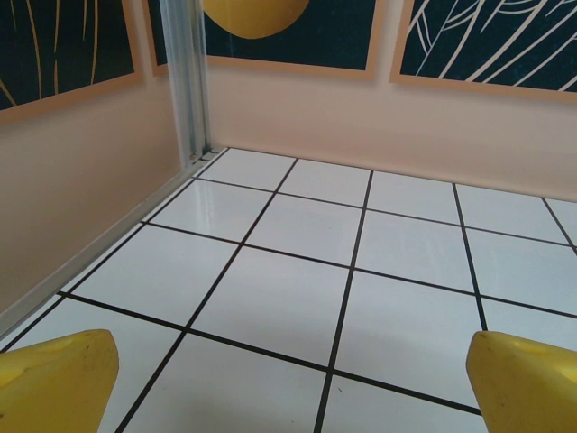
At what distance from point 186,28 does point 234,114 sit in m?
0.124

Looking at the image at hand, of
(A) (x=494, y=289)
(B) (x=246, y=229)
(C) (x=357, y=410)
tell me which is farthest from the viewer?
(B) (x=246, y=229)

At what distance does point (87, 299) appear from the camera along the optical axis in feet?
0.853

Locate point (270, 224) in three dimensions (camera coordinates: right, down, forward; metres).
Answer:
(-0.016, 0.005, 0.351)

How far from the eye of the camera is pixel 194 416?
7.61 inches

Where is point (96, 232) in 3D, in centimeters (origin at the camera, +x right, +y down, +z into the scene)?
(-19.9, 1.4, 37.2)

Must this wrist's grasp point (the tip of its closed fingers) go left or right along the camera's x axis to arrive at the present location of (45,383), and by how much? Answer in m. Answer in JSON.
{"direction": "left", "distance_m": 0.048}

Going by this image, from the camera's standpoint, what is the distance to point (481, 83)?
411 millimetres

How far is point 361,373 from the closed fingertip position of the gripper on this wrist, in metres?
0.147

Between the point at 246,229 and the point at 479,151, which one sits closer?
the point at 246,229

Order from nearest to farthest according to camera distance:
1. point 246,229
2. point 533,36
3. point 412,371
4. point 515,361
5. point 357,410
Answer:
point 515,361 → point 357,410 → point 412,371 → point 246,229 → point 533,36

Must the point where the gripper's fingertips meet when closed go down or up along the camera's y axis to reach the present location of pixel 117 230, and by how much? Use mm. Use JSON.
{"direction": "up", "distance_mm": 23}

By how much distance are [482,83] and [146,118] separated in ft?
1.323

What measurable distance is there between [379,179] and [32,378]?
0.413 m

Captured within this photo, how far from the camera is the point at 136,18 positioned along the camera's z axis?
1.293 ft

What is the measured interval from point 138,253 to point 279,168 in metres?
0.213

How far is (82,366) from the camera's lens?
80 millimetres

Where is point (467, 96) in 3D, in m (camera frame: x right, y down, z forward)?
(0.215, -0.146, 0.421)

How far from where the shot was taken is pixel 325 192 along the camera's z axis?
40.7cm

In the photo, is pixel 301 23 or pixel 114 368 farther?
pixel 301 23

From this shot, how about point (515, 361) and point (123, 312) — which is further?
point (123, 312)

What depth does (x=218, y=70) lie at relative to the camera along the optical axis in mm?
492

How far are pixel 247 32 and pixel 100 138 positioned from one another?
0.750 feet

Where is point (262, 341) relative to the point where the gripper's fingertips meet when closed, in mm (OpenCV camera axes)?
(-17, 47, 142)

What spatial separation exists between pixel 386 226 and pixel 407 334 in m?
0.133

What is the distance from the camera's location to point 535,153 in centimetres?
43.0

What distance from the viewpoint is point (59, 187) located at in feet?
1.073
